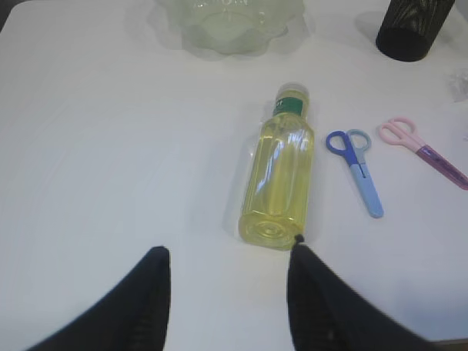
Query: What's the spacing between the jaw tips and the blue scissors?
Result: 14.5 inches.
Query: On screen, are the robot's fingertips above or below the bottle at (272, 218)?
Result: Below.
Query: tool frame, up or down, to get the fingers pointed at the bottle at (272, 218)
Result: Down.
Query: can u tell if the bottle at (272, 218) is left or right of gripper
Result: Right.
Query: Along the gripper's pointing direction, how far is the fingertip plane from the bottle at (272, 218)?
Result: 8.1 inches.
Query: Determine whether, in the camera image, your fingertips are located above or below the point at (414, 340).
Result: Above.
